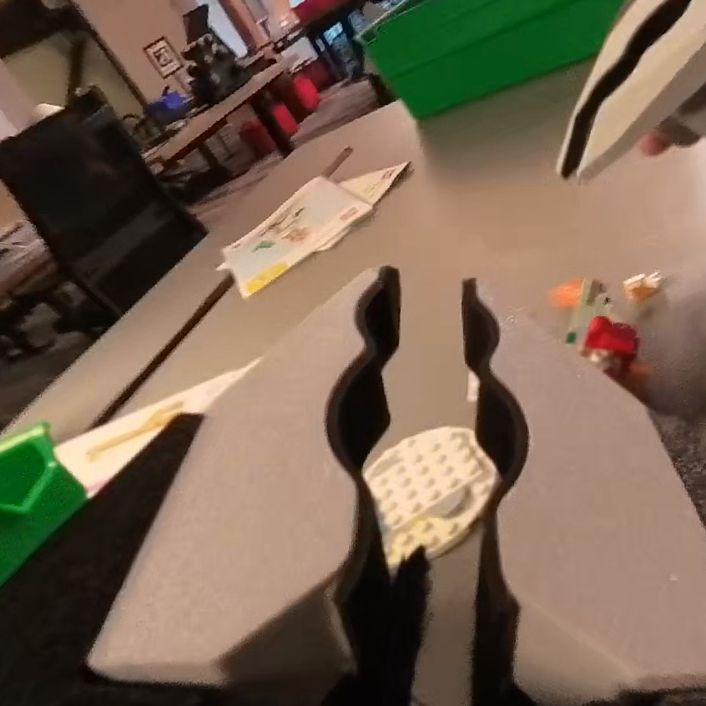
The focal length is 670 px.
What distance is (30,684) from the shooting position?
0.216ft

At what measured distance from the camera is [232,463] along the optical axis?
0.089 metres

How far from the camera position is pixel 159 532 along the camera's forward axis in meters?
0.080

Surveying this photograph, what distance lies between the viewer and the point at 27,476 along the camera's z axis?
22.0 cm

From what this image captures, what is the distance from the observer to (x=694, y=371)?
0.221 m

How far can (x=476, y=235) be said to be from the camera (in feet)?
1.343

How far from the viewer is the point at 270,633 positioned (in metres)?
0.068

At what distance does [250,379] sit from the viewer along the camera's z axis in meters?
0.105

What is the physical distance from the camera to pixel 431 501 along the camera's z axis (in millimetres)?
236

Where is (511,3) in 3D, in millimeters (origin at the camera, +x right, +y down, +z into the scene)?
(140, -299, 566)
